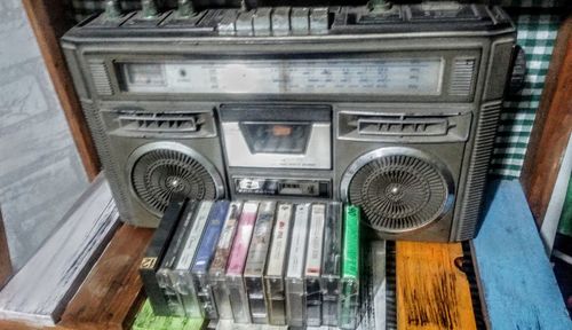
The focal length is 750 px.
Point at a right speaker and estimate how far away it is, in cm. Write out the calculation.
Location: (415, 167)
Opposite edges: (334, 157), (485, 175)
Size in the image = sqrt((485 - 334)**2 + (175 - 157)**2) = 152 px
Physical size ~ 15.1 cm
Distance = focal length * physical size / size in the image = 750 * 15.1 / 152 = 74.5 cm
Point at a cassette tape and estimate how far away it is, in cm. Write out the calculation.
Location: (259, 262)
Opposite edges: (253, 322), (264, 202)
Size in the image = sqrt((264 - 253)**2 + (322 - 202)**2) = 121 px
Physical size ~ 11.6 cm
Distance = focal length * physical size / size in the image = 750 * 11.6 / 121 = 71.9 cm
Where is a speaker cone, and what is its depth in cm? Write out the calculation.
Location: (398, 188)
Opposite edges: (341, 182), (452, 194)
Size in the image = sqrt((452 - 341)**2 + (194 - 182)**2) = 112 px
Physical size ~ 11.4 cm
Distance = focal length * physical size / size in the image = 750 * 11.4 / 112 = 76.3 cm
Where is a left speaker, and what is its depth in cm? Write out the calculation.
Location: (159, 157)
Opposite edges: (96, 144), (223, 169)
Size in the image = sqrt((223 - 96)**2 + (169 - 144)**2) = 129 px
Physical size ~ 13.5 cm
Distance = focal length * physical size / size in the image = 750 * 13.5 / 129 = 78.5 cm
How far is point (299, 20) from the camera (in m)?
0.69
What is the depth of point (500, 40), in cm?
67.1
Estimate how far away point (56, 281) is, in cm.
78.4
